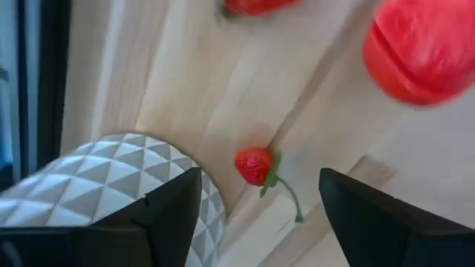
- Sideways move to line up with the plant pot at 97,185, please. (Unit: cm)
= 8 left
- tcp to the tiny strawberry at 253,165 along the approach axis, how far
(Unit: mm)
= 25
